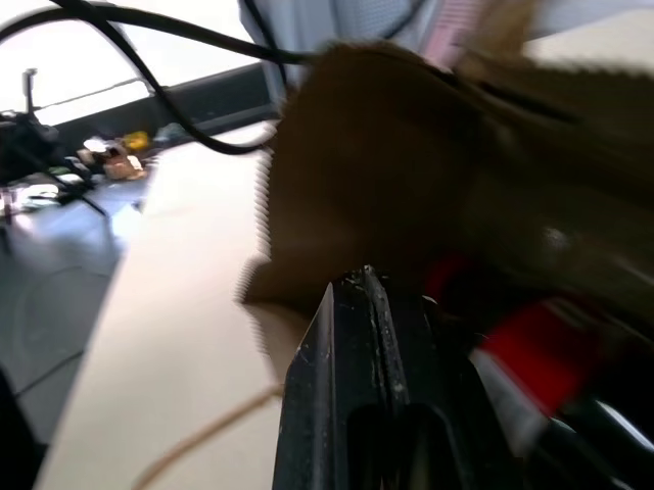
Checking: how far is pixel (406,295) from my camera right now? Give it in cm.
7.5cm
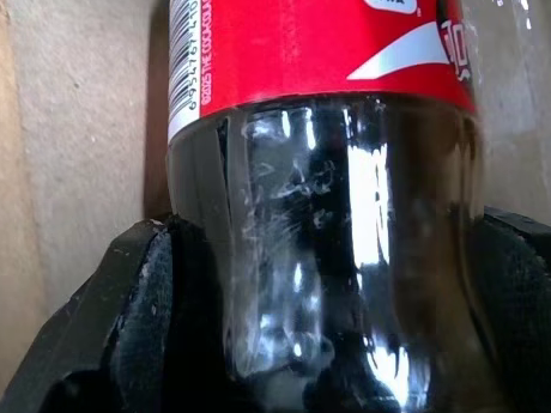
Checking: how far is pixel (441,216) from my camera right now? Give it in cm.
8.2cm
